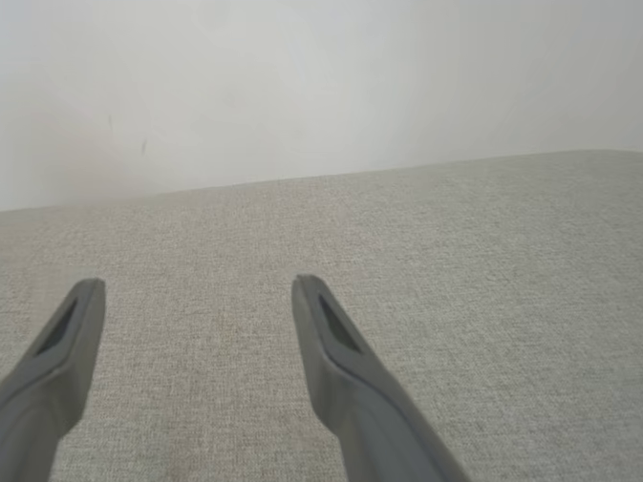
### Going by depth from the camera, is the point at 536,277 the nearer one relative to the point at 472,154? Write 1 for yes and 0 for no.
1

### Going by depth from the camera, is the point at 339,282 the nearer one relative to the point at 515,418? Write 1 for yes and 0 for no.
0

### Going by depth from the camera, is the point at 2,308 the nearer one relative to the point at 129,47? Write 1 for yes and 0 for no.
1

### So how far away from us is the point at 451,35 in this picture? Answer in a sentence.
It's about 525 millimeters away.

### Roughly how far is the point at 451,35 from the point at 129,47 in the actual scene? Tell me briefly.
About 332 millimeters, straight-line.

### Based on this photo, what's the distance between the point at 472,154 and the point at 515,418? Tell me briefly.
About 439 millimeters apart.

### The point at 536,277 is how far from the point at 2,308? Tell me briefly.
Best guess: 291 millimeters.

